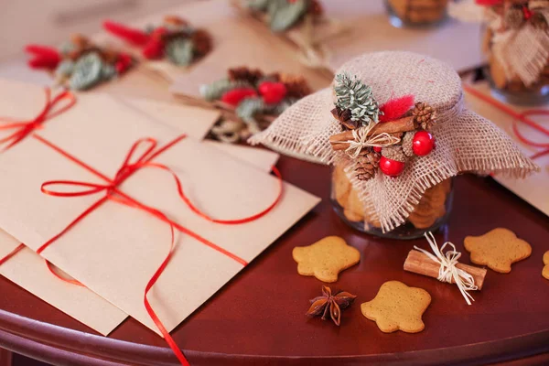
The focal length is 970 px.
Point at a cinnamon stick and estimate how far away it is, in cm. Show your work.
Position in the image: (375, 130)
Edges: (329, 142), (413, 122)
Size in the image = sqrt((413 - 329)**2 + (142 - 122)**2) = 86 px
Actual size ~ 5.5 cm
Distance from the camera = focal length * actual size / size in the image = 970 * 5.5 / 86 = 62.0 cm
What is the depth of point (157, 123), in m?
0.80
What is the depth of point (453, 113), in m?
0.64
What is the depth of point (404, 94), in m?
0.64
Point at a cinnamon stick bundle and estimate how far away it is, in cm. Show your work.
Position in the image: (434, 267)
Edges: (405, 261), (484, 276)
Size in the image = sqrt((484 - 405)**2 + (276 - 261)**2) = 80 px
Actual size ~ 5.5 cm
Distance from the camera = focal length * actual size / size in the image = 970 * 5.5 / 80 = 66.7 cm
